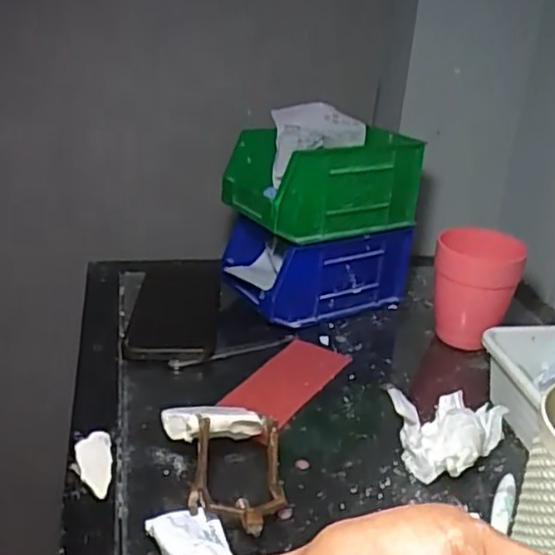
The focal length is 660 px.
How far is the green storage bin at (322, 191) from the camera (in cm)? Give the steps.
Endpoints: (221, 186), (421, 184)
Real size ≈ 19.4 cm
Apparent size = sqrt((421 - 221)^2 + (186 - 184)^2) = 200 px
Distance from the camera = focal length * real size / apparent size = 660 * 19.4 / 200 = 64.0 cm
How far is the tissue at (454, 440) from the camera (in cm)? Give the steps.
Endpoints: (395, 410), (508, 410)
Real size ≈ 8.2 cm
Apparent size = 508 - 395 = 113 px
Distance from the camera = focal length * real size / apparent size = 660 * 8.2 / 113 = 47.9 cm
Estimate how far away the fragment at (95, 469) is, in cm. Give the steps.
Endpoints: (95, 431), (99, 499)
Real size ≈ 4.6 cm
Apparent size = sqrt((99 - 95)^2 + (499 - 431)^2) = 68 px
Distance from the camera = focal length * real size / apparent size = 660 * 4.6 / 68 = 44.6 cm
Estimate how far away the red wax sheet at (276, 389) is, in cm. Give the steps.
Endpoints: (218, 404), (350, 357)
Real size ≈ 11.6 cm
Apparent size = sqrt((350 - 218)^2 + (404 - 357)^2) = 140 px
Distance from the camera = focal length * real size / apparent size = 660 * 11.6 / 140 = 54.7 cm
